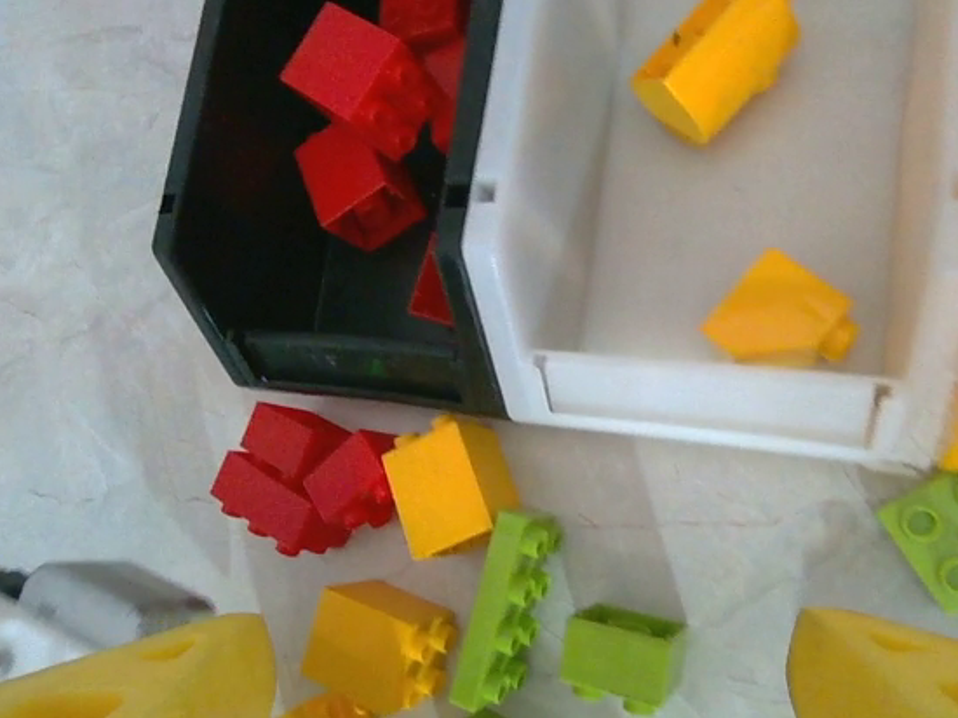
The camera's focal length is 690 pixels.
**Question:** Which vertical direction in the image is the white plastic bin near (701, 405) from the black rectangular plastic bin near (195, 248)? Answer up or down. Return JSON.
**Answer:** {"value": "down"}

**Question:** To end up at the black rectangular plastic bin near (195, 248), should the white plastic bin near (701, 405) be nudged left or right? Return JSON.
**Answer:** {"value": "left"}

